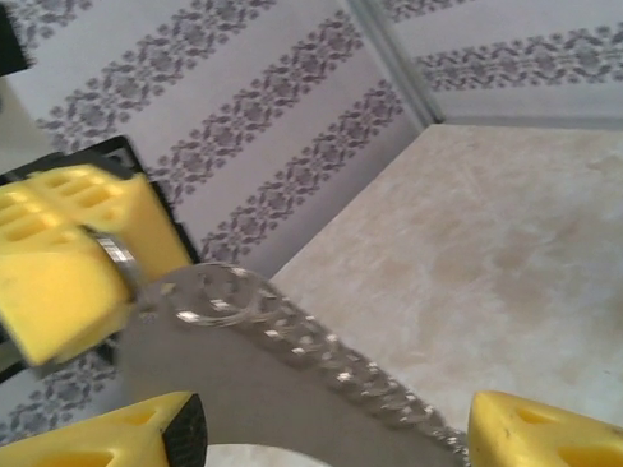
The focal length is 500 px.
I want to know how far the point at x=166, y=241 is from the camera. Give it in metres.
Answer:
~0.145 metres
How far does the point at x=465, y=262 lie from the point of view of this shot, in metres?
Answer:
~0.535 metres
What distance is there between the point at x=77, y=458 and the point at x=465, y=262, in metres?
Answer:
~0.502 metres
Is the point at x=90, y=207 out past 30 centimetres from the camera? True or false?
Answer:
false
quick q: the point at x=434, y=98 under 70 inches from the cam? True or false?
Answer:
true
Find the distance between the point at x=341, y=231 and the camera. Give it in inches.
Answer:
~29.8 inches
